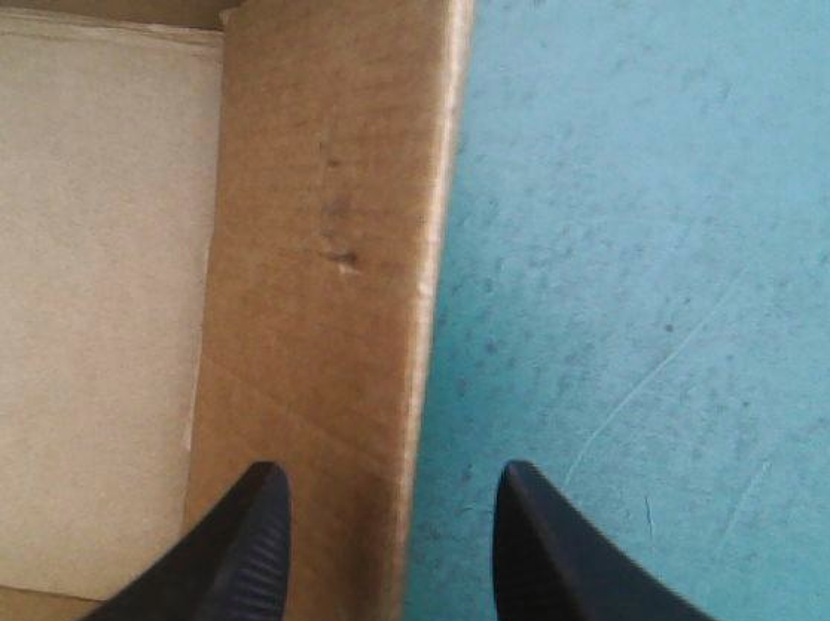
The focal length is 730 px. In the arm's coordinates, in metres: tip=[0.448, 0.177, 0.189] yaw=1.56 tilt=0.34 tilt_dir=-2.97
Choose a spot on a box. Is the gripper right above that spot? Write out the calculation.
Box: at (64, 320)
Where the gripper would land: (387, 514)
Gap right in the picture ~ -0.102 m
Gap up in the picture ~ 0.028 m
Picture right, in the arm's axes = (cos(yaw), sin(yaw)) = (cos(1.56), sin(1.56)) = (0.011, 1.000)
Picture up, in the arm's axes = (-sin(yaw), cos(yaw)) = (-1.000, 0.011)
Move = gap right * picture right + gap up * picture up = -0.102 * (0.011, 1.000) + 0.028 * (-1.000, 0.011) = (-0.029, -0.102) m
New position = tip + move = (0.448, 0.177) + (-0.029, -0.102) = (0.419, 0.075) m
Length of the move = sqrt((-0.029)**2 + (-0.102)**2) = 0.106 m
Lined up (within 0.02 m)? 0.106 >= 0.02, so no
